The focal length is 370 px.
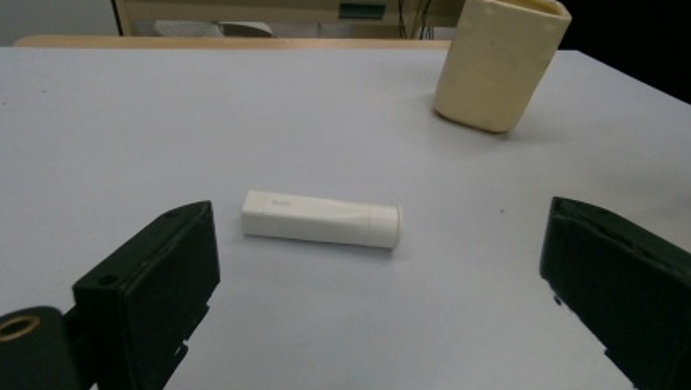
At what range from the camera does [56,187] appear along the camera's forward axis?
21.5 cm

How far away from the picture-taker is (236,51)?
0.407 meters

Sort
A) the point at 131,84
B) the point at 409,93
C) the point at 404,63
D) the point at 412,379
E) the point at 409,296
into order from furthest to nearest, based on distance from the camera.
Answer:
the point at 404,63 > the point at 409,93 > the point at 131,84 > the point at 409,296 > the point at 412,379

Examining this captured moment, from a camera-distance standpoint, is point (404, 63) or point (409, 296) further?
point (404, 63)

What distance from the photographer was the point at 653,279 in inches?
2.50

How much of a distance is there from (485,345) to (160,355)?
0.161 meters

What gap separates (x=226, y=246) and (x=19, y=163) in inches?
5.85

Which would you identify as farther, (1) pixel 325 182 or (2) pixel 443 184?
(2) pixel 443 184

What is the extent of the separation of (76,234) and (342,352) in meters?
0.153

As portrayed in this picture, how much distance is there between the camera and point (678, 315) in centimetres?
6.0

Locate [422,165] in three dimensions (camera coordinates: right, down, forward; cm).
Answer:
(6.2, -2.4, 29.4)

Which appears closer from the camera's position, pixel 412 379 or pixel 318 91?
pixel 412 379

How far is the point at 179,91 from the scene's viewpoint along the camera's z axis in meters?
0.324

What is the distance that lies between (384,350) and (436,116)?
0.832 ft

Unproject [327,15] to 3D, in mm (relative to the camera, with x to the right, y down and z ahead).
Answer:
(-77, -746, 1512)

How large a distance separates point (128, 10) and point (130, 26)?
48 millimetres

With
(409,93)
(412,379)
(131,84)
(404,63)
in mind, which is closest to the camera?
(412,379)

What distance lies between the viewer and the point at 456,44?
314 millimetres

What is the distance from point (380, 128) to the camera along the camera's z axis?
327 mm

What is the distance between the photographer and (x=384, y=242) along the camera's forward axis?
0.687 feet

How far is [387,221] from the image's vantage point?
20.5 cm

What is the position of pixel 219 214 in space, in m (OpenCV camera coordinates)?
(-0.076, 0.012, 0.220)

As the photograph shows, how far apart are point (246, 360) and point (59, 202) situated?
14.8cm
